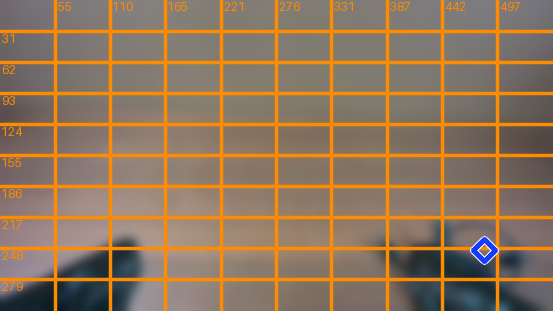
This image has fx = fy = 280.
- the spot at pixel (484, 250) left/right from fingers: 25.0 centimeters right
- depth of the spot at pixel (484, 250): 33.4 centimeters
